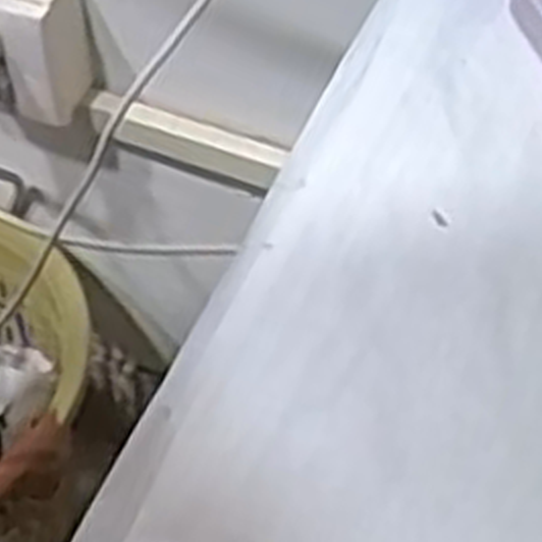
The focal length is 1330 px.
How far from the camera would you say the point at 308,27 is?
67.3 centimetres

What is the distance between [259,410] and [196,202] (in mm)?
537

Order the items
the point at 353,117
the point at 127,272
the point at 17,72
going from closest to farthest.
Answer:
the point at 353,117 < the point at 17,72 < the point at 127,272

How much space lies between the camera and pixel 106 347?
1018mm

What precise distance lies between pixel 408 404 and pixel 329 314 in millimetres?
30

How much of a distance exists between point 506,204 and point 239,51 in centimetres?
39.7

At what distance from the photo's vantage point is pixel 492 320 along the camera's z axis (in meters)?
0.311

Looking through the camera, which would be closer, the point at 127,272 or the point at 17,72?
the point at 17,72

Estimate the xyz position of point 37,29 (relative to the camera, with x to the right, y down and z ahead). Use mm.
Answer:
(-122, -127, 705)

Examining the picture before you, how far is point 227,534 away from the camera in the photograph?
11.09 inches

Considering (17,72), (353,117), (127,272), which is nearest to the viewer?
(353,117)

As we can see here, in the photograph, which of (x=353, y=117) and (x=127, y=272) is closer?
(x=353, y=117)

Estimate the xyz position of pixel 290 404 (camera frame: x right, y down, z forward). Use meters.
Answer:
(0.004, 0.029, 0.298)

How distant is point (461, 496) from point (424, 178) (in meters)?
0.086

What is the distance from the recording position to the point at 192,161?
78.1 centimetres

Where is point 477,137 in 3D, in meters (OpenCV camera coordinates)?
(0.054, -0.035, 0.342)

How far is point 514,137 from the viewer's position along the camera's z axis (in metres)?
0.344

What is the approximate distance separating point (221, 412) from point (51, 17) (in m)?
0.446

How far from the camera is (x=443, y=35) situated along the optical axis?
1.199 ft

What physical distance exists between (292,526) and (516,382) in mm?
61

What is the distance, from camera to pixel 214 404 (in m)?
0.302

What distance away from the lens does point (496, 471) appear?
28.7 centimetres
